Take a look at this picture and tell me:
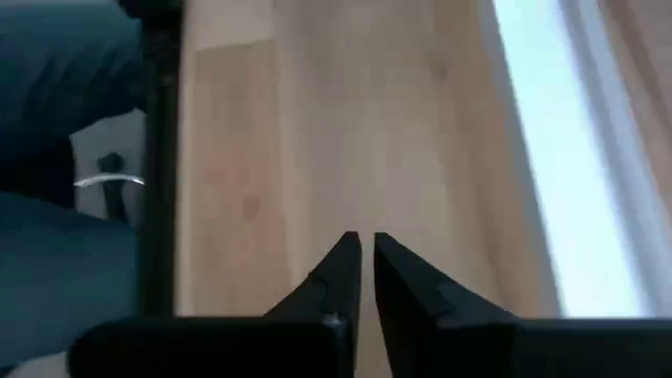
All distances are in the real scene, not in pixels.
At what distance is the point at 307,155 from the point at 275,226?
0.123 ft

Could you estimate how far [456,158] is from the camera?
0.162m

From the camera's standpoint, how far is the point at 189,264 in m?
0.158

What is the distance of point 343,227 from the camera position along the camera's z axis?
0.157 metres

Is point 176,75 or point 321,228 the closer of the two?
point 321,228

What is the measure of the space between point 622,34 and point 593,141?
6.3 centimetres

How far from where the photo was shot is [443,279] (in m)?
0.072

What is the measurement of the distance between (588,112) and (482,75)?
5.3 centimetres

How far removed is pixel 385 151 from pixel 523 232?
7.1 cm

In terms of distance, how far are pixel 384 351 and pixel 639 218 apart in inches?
4.94

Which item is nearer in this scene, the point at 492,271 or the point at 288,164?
the point at 492,271

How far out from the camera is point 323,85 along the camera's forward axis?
0.584ft

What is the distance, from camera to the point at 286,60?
0.184 m

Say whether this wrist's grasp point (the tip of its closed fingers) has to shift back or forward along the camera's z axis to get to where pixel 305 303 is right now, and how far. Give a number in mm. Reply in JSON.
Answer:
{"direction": "back", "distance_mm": 47}

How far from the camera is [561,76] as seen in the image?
168 millimetres

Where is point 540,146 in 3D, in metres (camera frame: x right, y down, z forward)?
(0.096, -0.021, 0.160)

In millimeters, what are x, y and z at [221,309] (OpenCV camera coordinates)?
(-52, 53, 152)

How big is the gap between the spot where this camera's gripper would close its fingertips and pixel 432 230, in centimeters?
5.5

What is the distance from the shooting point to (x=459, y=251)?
0.493ft

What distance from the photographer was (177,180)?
0.170m

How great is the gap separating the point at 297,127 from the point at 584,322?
0.498ft

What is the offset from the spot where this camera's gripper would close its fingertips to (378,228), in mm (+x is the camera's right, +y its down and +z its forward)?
(8, -1, 47)

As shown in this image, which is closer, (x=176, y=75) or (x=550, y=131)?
(x=550, y=131)

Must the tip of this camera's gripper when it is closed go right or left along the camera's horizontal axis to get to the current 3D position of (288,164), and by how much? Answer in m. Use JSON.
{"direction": "left", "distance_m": 0.034}

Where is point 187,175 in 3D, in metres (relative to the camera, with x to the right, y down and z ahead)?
(-0.075, -0.007, 0.171)
